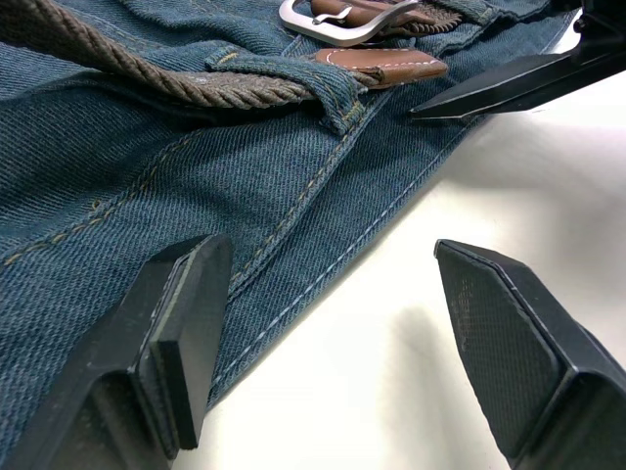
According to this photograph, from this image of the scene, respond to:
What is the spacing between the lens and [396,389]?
0.357 feet

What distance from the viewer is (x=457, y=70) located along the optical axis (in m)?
0.17

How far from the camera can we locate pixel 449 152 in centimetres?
16.1

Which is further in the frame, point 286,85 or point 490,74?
point 490,74

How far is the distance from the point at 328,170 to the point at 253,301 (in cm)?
4.1

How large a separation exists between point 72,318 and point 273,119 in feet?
0.24

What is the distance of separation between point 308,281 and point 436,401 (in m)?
0.05

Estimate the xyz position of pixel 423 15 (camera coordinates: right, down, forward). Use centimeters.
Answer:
(5.1, -9.6, 16.9)

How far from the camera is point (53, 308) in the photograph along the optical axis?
7.7 cm

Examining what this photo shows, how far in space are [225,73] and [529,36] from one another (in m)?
0.18

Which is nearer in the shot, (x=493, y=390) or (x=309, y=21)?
(x=493, y=390)

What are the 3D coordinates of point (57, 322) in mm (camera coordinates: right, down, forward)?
(-50, 18, 76)

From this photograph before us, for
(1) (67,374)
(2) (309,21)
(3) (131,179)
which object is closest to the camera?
(1) (67,374)

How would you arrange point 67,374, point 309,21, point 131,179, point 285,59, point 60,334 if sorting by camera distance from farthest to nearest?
point 309,21 > point 285,59 > point 131,179 > point 60,334 > point 67,374

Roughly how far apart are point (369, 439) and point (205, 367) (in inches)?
2.17

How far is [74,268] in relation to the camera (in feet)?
0.27

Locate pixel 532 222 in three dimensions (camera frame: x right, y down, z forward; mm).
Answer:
(93, -4, 158)

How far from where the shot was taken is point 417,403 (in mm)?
108

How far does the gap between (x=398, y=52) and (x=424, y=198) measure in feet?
0.19

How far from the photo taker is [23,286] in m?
0.08

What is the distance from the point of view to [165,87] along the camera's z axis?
92 millimetres

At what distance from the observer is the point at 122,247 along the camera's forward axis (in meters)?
0.09

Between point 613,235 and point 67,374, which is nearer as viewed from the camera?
point 67,374
